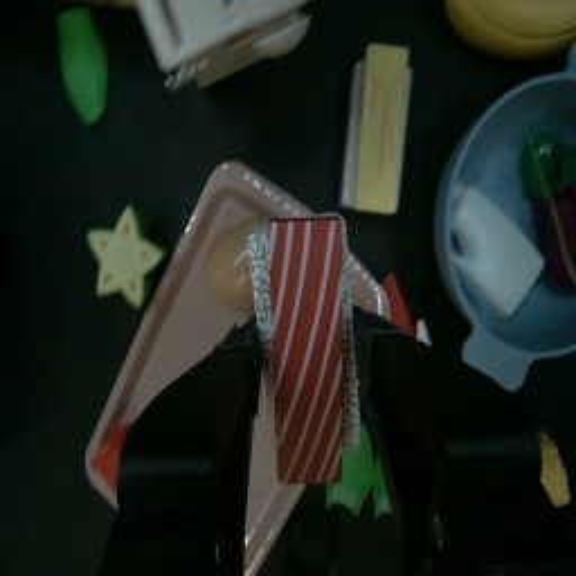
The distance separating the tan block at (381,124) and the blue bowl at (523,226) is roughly 0.115m.
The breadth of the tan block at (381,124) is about 0.036m.
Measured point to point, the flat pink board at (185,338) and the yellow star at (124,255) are 0.063m apart.
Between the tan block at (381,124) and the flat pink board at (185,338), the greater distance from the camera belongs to the flat pink board.
